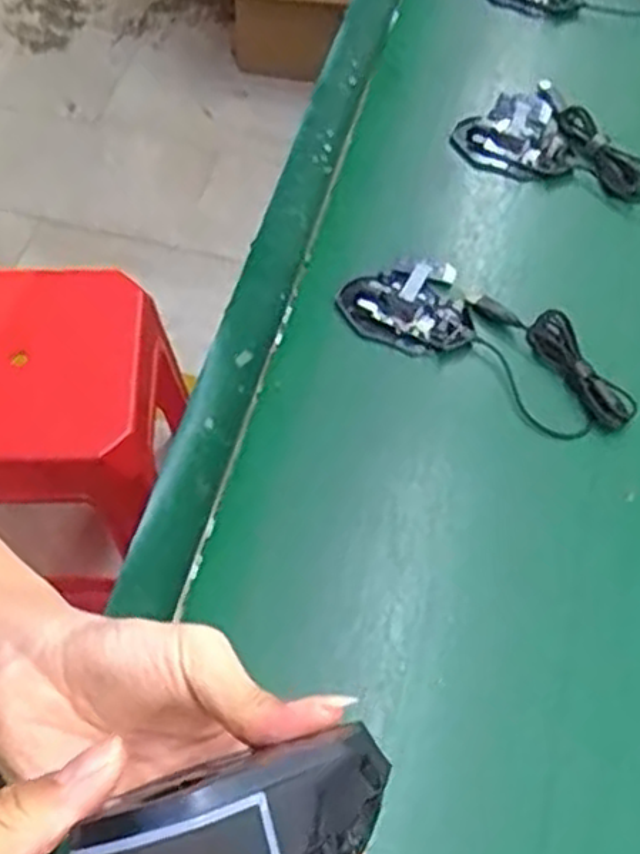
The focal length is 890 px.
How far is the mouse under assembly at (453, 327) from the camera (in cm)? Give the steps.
Opposite edges: (358, 276), (631, 422)
Real span ≈ 26.2 cm
Apparent span = √((631 - 358)² + (422 - 276)²) = 310 px
Distance from the camera = focal length · real span / apparent span = 890 · 26.2 / 310 = 75.2 cm
